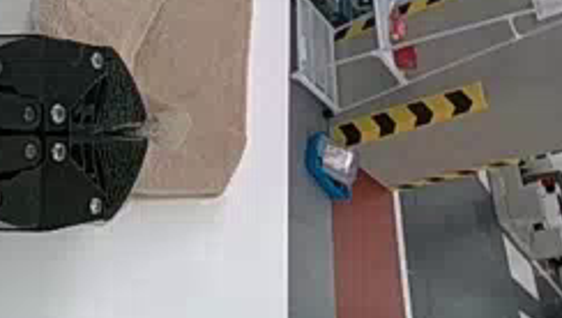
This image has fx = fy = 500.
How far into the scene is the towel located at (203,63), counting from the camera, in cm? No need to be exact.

Approx. 47 centimetres.

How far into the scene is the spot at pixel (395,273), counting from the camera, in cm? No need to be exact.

Approx. 292 centimetres.

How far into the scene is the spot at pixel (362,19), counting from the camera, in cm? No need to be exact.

Approx. 273 centimetres.

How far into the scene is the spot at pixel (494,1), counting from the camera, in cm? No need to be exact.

Approx. 231 centimetres.

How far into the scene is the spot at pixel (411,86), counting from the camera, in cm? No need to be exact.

Approx. 239 centimetres.

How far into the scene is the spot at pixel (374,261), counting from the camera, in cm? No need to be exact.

Approx. 270 centimetres.

